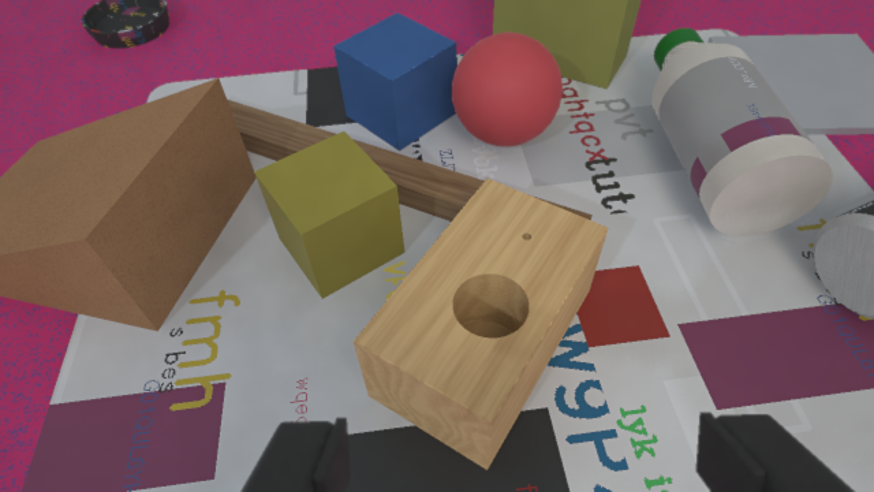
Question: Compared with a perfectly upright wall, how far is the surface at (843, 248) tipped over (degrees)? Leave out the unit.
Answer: 0

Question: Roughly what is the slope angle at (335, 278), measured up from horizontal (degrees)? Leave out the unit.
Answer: 90

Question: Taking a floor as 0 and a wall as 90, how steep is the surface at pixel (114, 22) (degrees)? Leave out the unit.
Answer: 1

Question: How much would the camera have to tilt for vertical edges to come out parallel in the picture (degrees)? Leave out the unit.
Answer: 51

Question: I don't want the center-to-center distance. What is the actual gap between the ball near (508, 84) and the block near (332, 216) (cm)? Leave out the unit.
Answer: 7.3

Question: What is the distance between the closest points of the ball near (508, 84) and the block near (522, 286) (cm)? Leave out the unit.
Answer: 6.0

